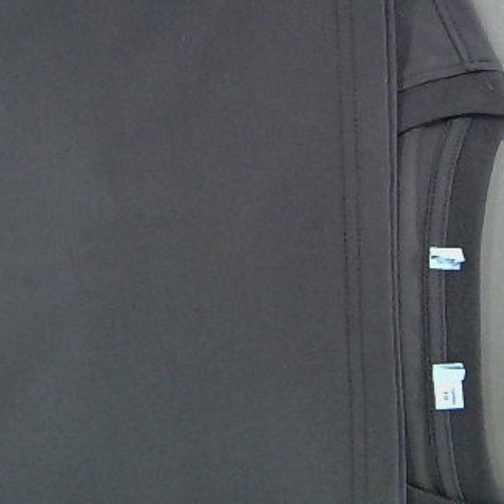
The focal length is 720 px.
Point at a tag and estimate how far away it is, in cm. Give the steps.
Pixel: (445, 374)
Edges: (448, 363), (448, 408)
Apparent size = 408 − 363 = 45 px
True size ≈ 1.9 cm
Depth = focal length × true size ÷ apparent size = 720 × 1.9 ÷ 45 = 30.4 cm
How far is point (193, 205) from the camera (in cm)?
31.5
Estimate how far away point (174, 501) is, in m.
0.320
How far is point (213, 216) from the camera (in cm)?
31.4
